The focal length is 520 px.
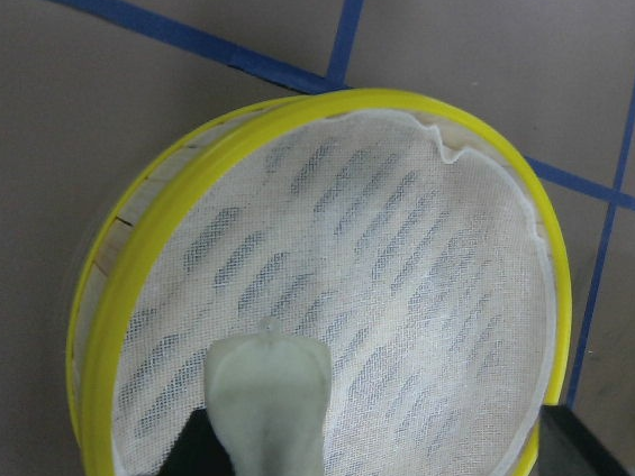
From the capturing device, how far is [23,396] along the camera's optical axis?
0.201m

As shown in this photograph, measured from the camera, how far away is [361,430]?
0.804ft

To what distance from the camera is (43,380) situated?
203 mm

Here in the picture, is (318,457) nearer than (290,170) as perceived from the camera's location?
Yes

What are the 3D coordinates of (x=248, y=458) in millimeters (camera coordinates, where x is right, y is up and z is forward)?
(-16, -50, 120)

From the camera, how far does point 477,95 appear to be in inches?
11.42

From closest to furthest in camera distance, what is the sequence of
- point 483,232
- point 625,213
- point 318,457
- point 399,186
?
1. point 318,457
2. point 399,186
3. point 483,232
4. point 625,213

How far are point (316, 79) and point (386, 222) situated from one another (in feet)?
0.245

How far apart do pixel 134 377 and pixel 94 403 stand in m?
0.036

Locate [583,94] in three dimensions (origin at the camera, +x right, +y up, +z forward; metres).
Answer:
(0.175, 0.094, 0.333)

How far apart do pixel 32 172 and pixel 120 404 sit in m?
0.090

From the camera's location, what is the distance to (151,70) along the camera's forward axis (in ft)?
0.679

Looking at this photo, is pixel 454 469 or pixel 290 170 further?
pixel 454 469

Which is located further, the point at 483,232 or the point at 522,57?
the point at 522,57

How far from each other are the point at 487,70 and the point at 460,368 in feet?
0.547

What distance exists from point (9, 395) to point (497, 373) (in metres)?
0.217

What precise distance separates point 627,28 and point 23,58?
0.366m

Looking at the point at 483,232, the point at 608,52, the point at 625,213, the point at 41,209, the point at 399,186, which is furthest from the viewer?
the point at 625,213

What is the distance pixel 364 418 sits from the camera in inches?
9.64

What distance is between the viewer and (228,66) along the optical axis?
221 millimetres

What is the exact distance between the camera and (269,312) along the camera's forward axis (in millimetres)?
213

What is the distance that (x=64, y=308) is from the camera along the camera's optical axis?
20.3 centimetres

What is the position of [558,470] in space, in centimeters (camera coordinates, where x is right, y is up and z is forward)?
(6.1, -6.0, 13.1)
